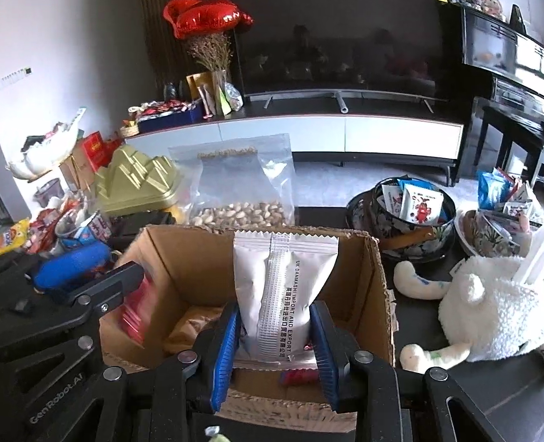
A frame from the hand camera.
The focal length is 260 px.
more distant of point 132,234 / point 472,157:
point 472,157
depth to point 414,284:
0.30 m
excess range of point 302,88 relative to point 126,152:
0.96 m
